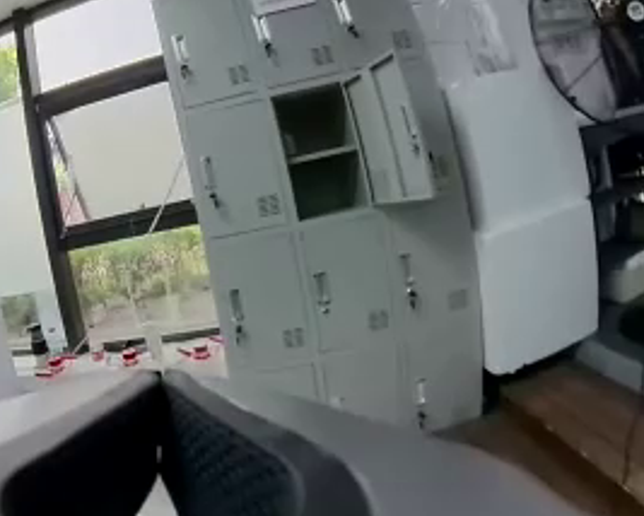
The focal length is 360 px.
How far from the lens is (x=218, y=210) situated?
45.03 inches

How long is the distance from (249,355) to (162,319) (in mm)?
901

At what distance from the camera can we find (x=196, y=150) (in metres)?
1.101

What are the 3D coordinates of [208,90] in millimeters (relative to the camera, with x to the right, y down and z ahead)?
(-341, -552, 1082)

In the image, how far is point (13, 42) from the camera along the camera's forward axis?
1431 millimetres

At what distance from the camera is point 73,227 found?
167.9cm

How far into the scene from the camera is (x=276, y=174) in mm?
1166

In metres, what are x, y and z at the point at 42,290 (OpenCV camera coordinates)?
(-1.564, 0.257, 1.693)

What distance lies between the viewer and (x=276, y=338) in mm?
1242

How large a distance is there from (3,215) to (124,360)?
1239 millimetres

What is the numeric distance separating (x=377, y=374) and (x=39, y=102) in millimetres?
2160

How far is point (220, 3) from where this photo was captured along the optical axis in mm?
1046

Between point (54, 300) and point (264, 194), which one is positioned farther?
point (54, 300)

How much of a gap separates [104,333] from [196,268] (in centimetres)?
67.4

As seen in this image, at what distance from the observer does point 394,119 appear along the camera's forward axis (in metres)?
1.070

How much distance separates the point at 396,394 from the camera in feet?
4.443

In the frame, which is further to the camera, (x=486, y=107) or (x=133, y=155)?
(x=133, y=155)

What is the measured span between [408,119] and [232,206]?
586 mm

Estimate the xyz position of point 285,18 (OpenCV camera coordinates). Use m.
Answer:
(-0.065, -0.801, 1.100)

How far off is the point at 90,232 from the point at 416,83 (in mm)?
1714

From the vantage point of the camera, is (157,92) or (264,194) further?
(157,92)
